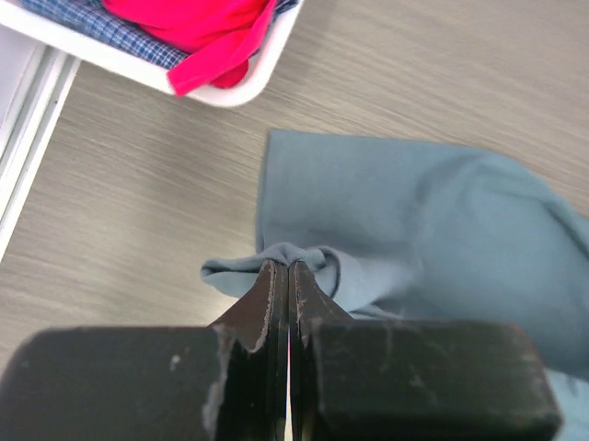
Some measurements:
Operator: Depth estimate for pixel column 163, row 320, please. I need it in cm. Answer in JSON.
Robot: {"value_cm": 37.4}
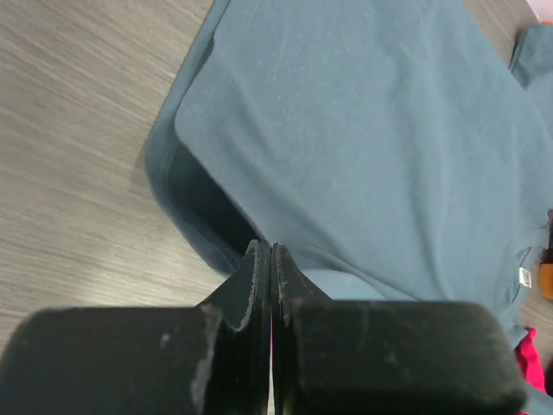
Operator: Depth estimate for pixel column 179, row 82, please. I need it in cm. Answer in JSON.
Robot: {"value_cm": 25.1}
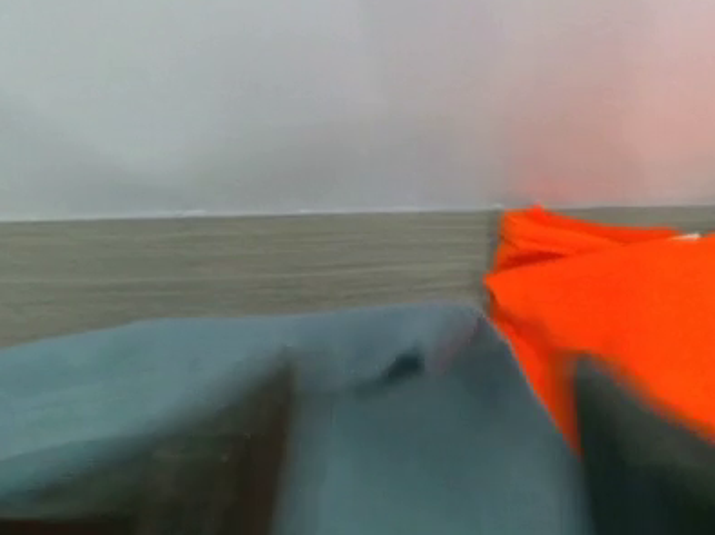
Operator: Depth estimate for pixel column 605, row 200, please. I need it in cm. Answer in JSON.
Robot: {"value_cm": 39.4}
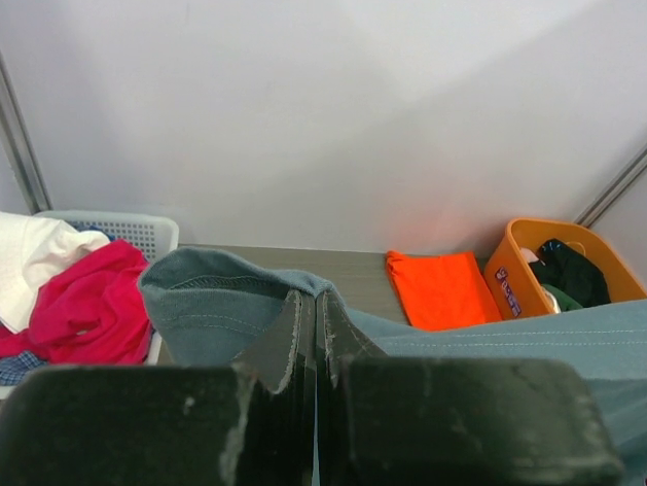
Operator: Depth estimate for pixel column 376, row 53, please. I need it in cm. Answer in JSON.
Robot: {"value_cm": 63.5}
